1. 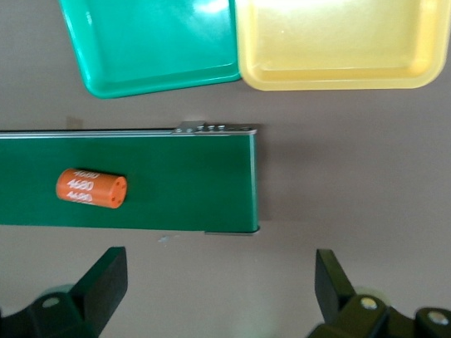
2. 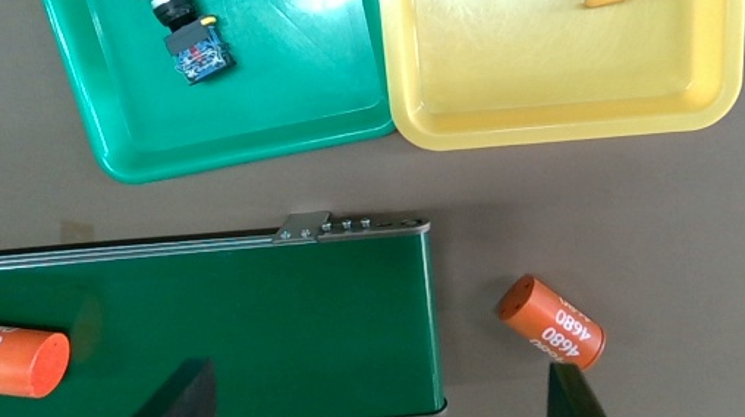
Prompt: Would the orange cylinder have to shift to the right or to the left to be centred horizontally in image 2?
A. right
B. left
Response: B

